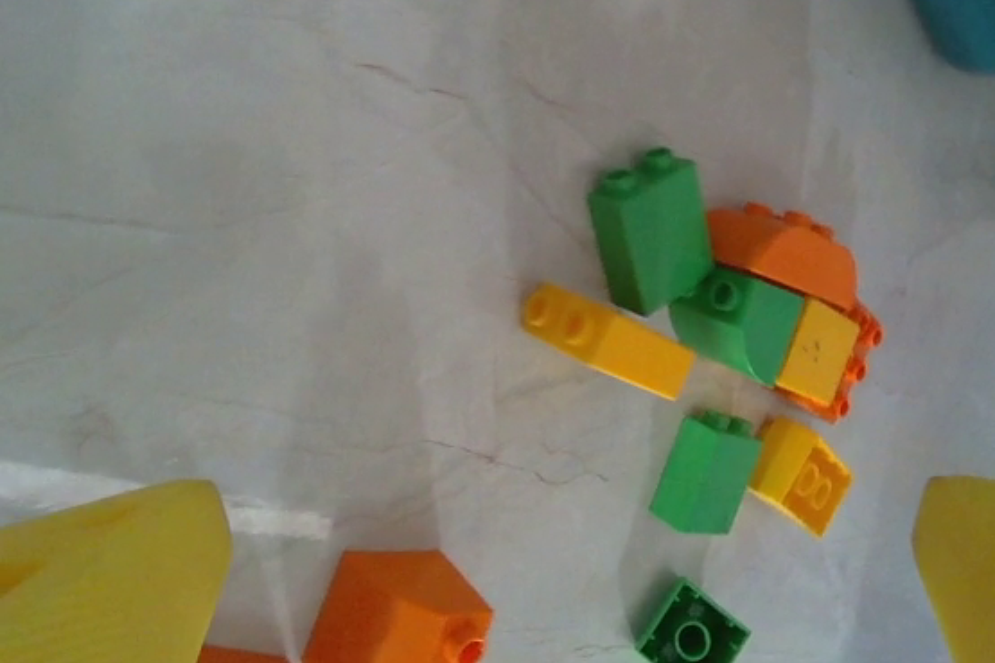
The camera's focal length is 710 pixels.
- Were the photo printed and hung upside down on a wall, which of the green lego @ (x=649, y=218) or the yellow lego @ (x=584, y=327) would be seen nearer the floor?
- the green lego
- After img = np.flipud(img), which side of the green lego @ (x=649, y=218) is the smaller yellow brick @ (x=819, y=349) on, left or right?
- right
- Which way, right or left in the camera view, would the green lego @ (x=649, y=218) need to slide to close the horizontal gap with the smaller yellow brick @ (x=819, y=349)?
- right
